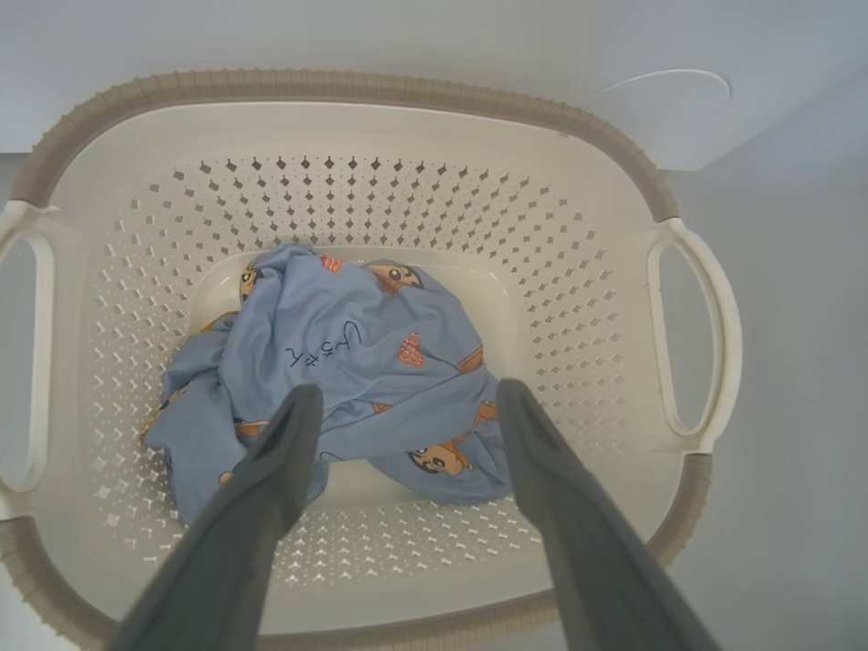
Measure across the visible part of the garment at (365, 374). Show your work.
True size ~ 19.5 cm
Edges: (163, 388), (485, 366)
Apparent size = sqrt((485 - 163)**2 + (388 - 366)**2) = 323 px
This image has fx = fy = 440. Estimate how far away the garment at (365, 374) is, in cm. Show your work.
Distance from the camera = focal length * true size / apparent size = 440 * 19.5 / 323 = 26.6 cm
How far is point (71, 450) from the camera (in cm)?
17.5
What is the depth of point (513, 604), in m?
0.179
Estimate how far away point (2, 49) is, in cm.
17.7
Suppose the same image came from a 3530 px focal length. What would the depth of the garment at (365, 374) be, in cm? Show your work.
Distance from the camera = focal length * true size / apparent size = 3530 * 19.5 / 323 = 213.1 cm
